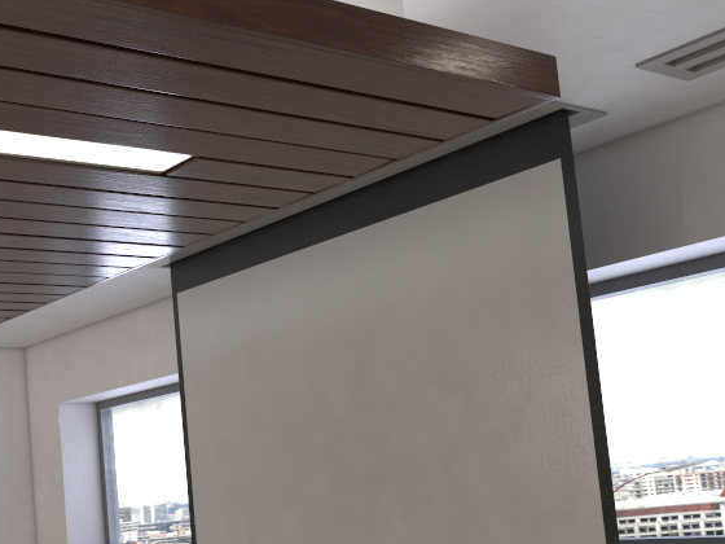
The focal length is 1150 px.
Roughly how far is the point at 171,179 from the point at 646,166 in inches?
103

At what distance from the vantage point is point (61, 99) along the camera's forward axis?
3.00m

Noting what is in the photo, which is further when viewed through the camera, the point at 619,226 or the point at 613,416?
the point at 613,416

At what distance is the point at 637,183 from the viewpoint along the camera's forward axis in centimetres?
557

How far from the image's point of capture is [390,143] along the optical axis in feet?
12.2

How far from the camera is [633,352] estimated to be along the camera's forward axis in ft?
19.8

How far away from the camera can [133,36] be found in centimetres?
267

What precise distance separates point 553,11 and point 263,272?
307 cm

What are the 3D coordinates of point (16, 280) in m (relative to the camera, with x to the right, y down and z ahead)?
(-1.59, 0.04, 5.20)

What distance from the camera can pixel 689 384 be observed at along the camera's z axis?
5.78m

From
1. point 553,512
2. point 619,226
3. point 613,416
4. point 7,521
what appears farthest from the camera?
point 7,521

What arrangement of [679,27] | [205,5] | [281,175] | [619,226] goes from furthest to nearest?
[619,226] > [679,27] > [281,175] > [205,5]

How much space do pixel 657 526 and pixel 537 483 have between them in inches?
43.6

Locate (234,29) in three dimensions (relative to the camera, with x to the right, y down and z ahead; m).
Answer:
(-0.30, -0.56, 2.69)

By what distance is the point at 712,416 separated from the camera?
568cm

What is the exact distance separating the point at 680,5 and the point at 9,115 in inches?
91.8

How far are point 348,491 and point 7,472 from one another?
518cm

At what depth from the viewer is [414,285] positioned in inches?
226

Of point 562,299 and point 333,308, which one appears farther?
point 333,308

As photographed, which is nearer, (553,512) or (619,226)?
(553,512)

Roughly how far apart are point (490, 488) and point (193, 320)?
2.63m

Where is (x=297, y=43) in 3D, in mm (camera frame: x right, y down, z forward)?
(-160, -549, 2816)

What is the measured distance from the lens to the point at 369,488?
592 centimetres
